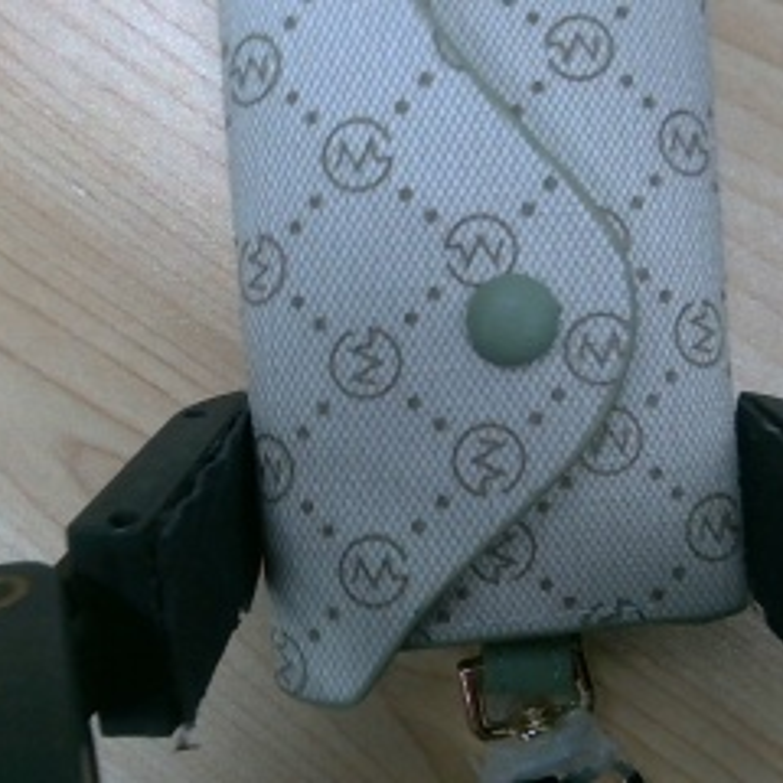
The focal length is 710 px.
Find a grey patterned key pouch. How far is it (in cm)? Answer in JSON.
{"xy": [474, 145], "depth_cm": 7.4}
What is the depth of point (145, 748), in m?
0.104
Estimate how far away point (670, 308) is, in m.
0.087
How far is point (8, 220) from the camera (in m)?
0.107
